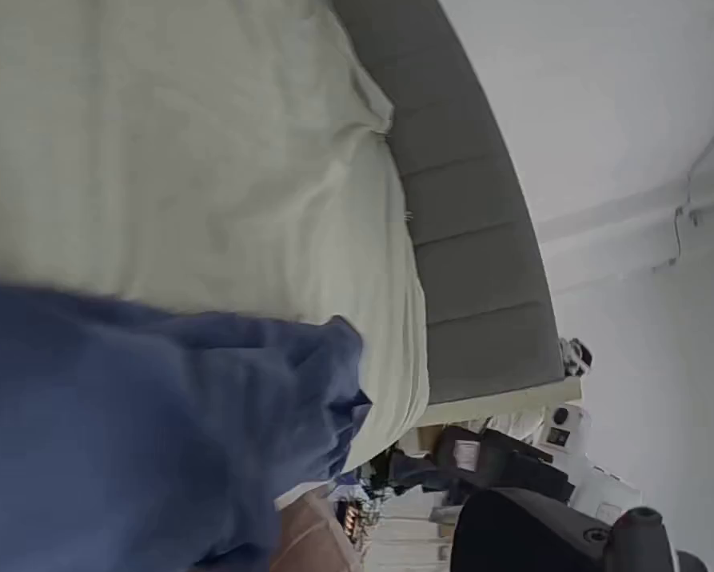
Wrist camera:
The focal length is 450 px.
Q: is the camera less than 100 centimetres away from point (472, 34)
(Y/N)
A: N
Q: Is it the case that point (15, 307) lies farther from the camera than point (295, 505)? (Y/N)
A: N
Q: distance camera point (512, 34)
A: ~166.1 centimetres
Q: Point (15, 310): more than 9 centimetres from the lens or not? (Y/N)
A: Y
Q: How distant is point (472, 34) from point (309, 527)?
A: ~178.5 centimetres
Q: Can you tell how far point (196, 2) is from the camera?
A: ~39.0 centimetres
